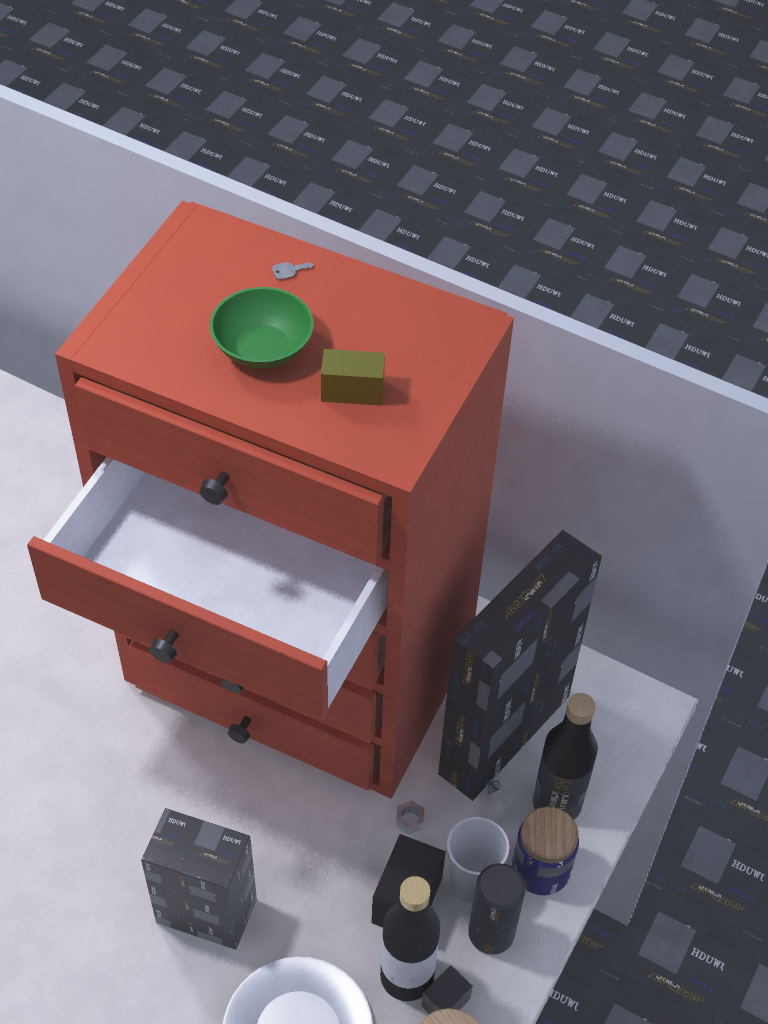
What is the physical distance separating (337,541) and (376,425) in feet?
0.400

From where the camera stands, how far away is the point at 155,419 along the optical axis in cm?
145.7

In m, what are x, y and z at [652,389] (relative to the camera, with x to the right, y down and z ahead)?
(0.300, -0.137, 1.735)

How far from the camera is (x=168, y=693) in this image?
1.894 m

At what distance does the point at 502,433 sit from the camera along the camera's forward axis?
1927 mm

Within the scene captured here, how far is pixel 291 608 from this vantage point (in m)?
1.580

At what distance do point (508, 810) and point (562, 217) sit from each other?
90.23 inches

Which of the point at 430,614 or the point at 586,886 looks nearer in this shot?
the point at 430,614

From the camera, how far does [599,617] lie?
210.4 centimetres

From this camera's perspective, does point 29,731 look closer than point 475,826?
No

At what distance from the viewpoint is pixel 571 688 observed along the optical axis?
195.9 centimetres

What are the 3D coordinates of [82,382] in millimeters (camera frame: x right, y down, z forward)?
(-287, -123, 1477)

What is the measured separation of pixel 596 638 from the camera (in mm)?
2144

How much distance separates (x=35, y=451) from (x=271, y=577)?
0.694 meters

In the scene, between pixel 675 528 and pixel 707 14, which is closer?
pixel 675 528

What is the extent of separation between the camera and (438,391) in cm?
145.5

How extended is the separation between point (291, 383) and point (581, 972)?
1588mm
